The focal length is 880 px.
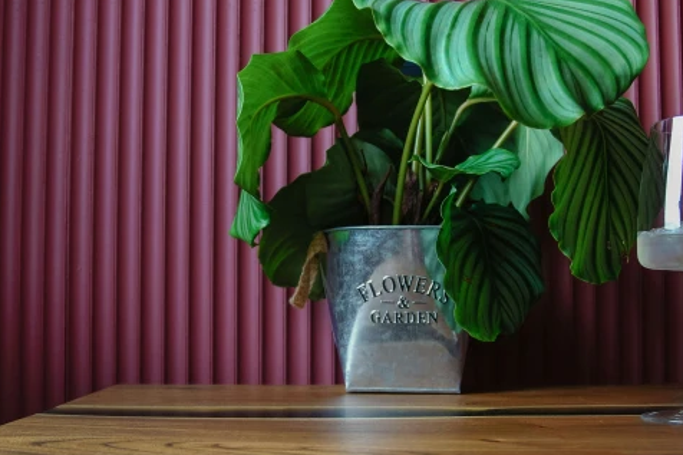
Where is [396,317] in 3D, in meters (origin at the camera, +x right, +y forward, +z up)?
(0.06, 0.90, -0.09)

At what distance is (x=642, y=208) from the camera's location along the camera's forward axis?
0.72 meters

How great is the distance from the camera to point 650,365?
115cm

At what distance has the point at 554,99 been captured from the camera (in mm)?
694

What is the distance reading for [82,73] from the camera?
3.85 ft

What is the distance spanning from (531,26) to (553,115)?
76mm

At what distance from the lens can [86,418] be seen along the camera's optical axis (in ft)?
2.38

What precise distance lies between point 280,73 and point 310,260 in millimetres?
209

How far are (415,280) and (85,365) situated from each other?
0.50 metres

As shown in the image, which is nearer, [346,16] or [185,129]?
[346,16]

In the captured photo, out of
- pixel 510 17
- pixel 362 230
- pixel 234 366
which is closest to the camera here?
pixel 510 17

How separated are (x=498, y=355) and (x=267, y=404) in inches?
15.8

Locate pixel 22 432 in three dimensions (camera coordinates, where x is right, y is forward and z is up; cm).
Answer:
(-23, 63, -15)

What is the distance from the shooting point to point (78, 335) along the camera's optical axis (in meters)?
1.15

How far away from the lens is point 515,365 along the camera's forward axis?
1.14 meters

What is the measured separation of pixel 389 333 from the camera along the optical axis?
898mm

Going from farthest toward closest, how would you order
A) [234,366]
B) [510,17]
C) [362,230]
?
[234,366] > [362,230] > [510,17]

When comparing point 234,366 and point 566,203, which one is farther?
point 234,366

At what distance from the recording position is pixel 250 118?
34.5 inches

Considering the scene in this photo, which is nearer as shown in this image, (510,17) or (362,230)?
(510,17)

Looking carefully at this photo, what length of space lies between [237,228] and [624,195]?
42 cm

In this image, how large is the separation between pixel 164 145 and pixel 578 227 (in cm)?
55

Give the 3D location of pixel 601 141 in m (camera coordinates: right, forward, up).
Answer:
(0.27, 0.92, 0.09)
